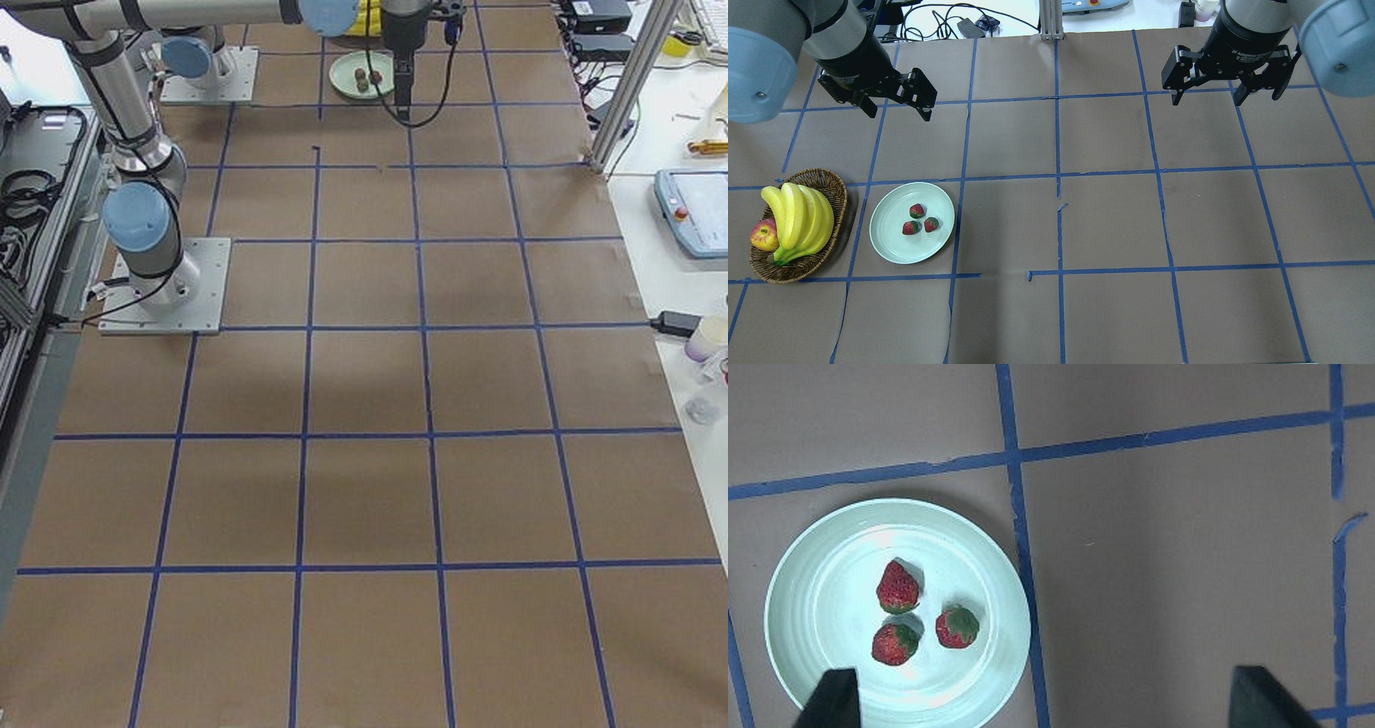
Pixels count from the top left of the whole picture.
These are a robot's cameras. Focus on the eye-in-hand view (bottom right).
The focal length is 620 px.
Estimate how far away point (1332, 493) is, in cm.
46.3
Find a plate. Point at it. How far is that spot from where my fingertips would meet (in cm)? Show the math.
Where the fingertips would meet: pixel (1044, 683), depth ~ 15.9 cm
Plate: pixel (818, 601), depth ~ 47.7 cm
Forward = object depth - fingertip depth = 47.7 - 15.9 = 31.8 cm
Right of the fingertips ~ -15.1 cm
Down from the fingertips ~ 1.5 cm
Distance = sqrt(forward**2 + right**2 + down**2) = sqrt(31.8**2 + (-15.1)**2 + 1.5**2) = 35.2 cm
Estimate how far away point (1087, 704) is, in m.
0.499
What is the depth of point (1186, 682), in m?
0.494
